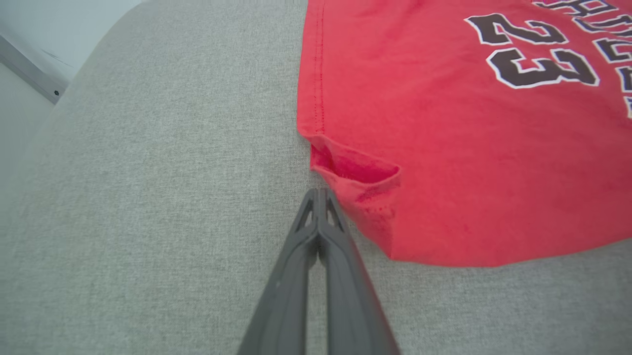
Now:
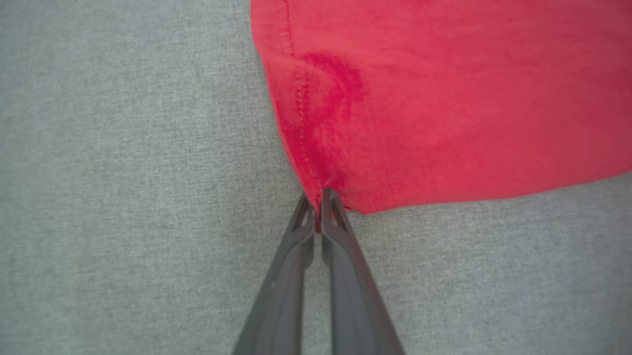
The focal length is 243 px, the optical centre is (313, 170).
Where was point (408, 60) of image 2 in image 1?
[408, 152]
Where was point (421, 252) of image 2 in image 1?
[418, 306]
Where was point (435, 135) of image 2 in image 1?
[428, 211]
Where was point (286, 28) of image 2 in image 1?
[319, 125]
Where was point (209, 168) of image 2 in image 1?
[255, 225]
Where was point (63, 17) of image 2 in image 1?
[154, 100]
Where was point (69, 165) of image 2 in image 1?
[149, 213]
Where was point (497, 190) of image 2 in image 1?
[480, 258]
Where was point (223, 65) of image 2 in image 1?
[272, 148]
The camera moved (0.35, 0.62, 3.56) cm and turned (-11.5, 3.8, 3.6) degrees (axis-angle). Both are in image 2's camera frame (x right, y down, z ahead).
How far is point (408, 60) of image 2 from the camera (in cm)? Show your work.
Same point in image 1: (408, 152)
Lens distortion: small
Without the rotation = (408, 152) rotated by (11.5, -3.8, -3.6) degrees = (390, 97)
Disparity in y = 97 - 60 = 37 px
Pixels from centre = 97 - 170 = -73 px
Depth = (focal length · move down - pixels from centre · move ahead) / disparity = (243 · 0.62 - (-73) · 3.56) / 37 = (150.66 - (-259.88)) / 37 = 410.54 / 37 = 11.1 cm
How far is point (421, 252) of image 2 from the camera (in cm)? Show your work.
Same point in image 1: (418, 306)
Lens distortion: small
Without the rotation = (418, 306) rotated by (11.5, -3.8, -3.6) degrees = (398, 240)
Disparity in x = 398 - 421 = -23 px
Pixels from centre = 398 - 313 = 85 px
Depth = (focal length · move right - pixels from centre · move ahead) / disparity = (243 · 0.35 - 85 · 3.56) / (-23) = (85.05 - 302.6) / (-23) = -217.55 / (-23) = 9.5 cm
